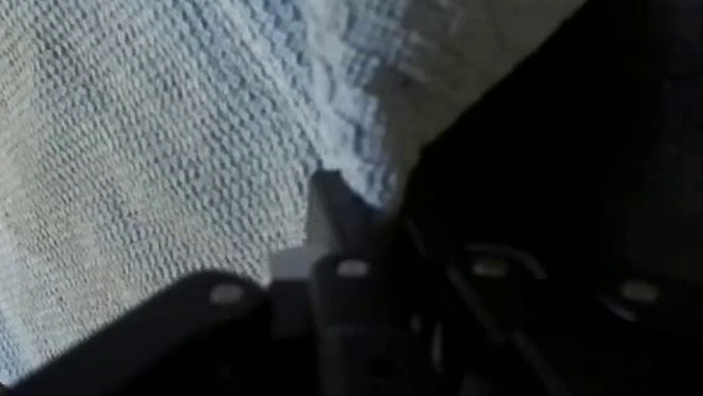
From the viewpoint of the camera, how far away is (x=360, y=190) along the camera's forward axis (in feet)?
0.527

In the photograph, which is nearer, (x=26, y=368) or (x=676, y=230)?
(x=676, y=230)

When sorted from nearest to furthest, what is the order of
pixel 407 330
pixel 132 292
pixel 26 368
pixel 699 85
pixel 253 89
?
pixel 407 330 → pixel 699 85 → pixel 253 89 → pixel 132 292 → pixel 26 368

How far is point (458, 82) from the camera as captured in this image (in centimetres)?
16.4

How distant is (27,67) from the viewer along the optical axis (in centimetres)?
30.0

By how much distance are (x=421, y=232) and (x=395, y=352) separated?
0.160ft

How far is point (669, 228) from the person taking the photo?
0.172 m

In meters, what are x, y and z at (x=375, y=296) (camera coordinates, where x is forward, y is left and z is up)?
(0.125, -0.003, -0.013)

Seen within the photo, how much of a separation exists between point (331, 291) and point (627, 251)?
0.075 metres

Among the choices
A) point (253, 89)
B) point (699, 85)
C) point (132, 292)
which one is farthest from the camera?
point (132, 292)

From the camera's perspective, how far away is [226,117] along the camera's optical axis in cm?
23.8

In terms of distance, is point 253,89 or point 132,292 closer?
point 253,89

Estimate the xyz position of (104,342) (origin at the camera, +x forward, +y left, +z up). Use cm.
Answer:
(10.8, 3.0, -1.8)

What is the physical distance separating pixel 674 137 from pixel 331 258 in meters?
0.067

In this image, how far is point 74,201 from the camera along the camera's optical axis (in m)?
0.318

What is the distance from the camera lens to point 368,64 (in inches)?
6.31

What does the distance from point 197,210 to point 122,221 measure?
0.047 metres

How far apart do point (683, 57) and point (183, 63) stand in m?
0.130

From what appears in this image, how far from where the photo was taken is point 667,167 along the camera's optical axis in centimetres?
16.7

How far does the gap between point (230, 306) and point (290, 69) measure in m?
0.104

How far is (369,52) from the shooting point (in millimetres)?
160

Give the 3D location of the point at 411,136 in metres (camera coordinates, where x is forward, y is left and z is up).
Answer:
(0.163, -0.010, 0.011)

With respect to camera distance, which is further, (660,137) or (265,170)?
(265,170)
